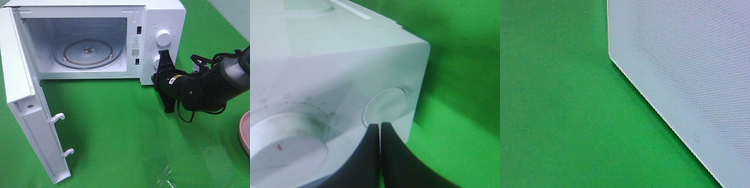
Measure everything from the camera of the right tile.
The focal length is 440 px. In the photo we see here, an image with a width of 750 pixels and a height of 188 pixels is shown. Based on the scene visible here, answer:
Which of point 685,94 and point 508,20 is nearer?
point 685,94

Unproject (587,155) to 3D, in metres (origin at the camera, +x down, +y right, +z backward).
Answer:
(0.064, -0.038, -0.459)

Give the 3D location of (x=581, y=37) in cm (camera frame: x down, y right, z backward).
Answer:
(-7.5, -5.7, -59.8)

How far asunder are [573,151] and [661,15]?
0.170 meters

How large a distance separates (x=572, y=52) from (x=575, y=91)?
0.071m

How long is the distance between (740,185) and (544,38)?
335 mm

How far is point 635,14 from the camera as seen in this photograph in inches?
17.64

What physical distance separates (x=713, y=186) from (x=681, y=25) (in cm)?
16.4

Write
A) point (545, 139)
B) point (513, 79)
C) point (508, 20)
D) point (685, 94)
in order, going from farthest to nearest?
1. point (508, 20)
2. point (513, 79)
3. point (545, 139)
4. point (685, 94)

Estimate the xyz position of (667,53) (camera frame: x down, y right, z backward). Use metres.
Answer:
(-0.038, 0.040, -0.413)

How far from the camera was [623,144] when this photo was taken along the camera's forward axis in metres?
0.468

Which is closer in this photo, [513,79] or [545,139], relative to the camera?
[545,139]

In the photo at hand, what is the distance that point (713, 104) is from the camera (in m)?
0.373

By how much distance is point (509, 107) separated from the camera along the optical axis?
20.11 inches

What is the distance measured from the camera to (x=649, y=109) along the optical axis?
0.503 metres

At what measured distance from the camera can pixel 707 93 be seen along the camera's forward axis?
374 millimetres

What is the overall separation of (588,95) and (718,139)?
0.187 m

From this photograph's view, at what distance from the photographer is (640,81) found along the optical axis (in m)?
0.494

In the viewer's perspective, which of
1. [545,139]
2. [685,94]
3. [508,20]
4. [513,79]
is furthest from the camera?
[508,20]

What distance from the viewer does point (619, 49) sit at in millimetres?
515

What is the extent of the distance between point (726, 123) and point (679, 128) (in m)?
0.091

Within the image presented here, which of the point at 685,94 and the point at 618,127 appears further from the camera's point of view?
the point at 618,127

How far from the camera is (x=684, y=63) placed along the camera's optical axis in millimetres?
391
